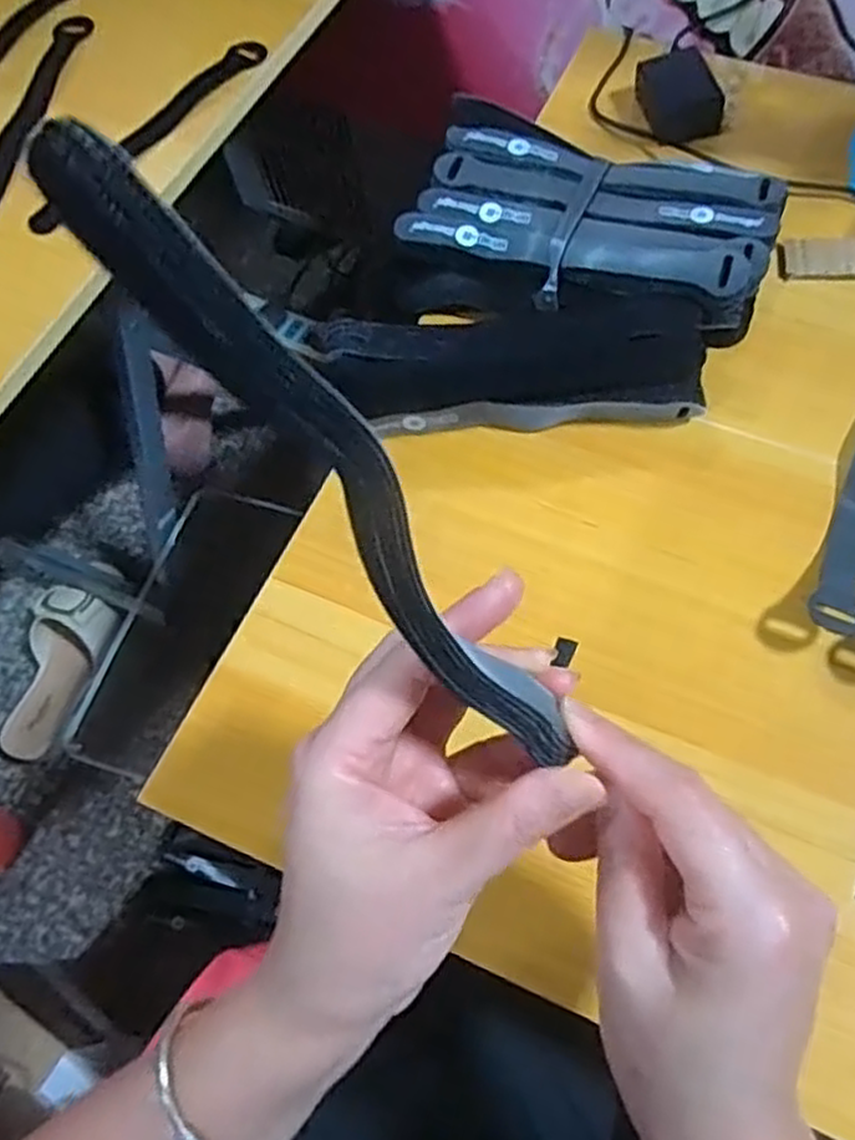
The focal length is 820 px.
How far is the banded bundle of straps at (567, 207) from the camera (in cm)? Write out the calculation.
Edge pixels: (429, 180), (768, 270)
Actual size ≈ 20.8 cm
Size in pixels = √((768 - 429)² + (270 - 180)²) = 351 px
Depth = focal length · actual size / size in pixels = 820 · 20.8 / 351 = 48.6 cm
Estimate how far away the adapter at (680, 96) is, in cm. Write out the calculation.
Edge pixels: (663, 53), (697, 140)
Actual size ≈ 6.5 cm
Size in pixels = √((697 - 663)² + (140 - 53)²) = 93 px
Depth = focal length · actual size / size in pixels = 820 · 6.5 / 93 = 57.3 cm
